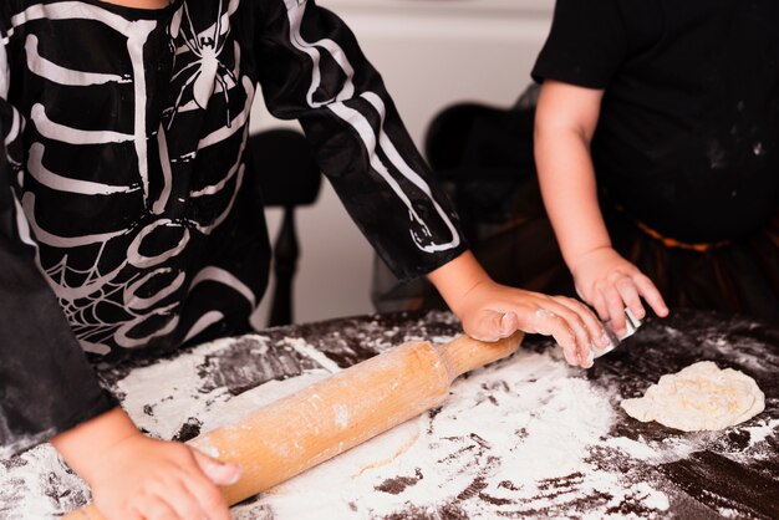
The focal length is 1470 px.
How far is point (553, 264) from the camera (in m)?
1.41
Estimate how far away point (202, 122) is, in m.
1.11
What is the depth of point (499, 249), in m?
1.44
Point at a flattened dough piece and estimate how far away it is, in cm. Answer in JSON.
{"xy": [699, 398], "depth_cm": 107.9}
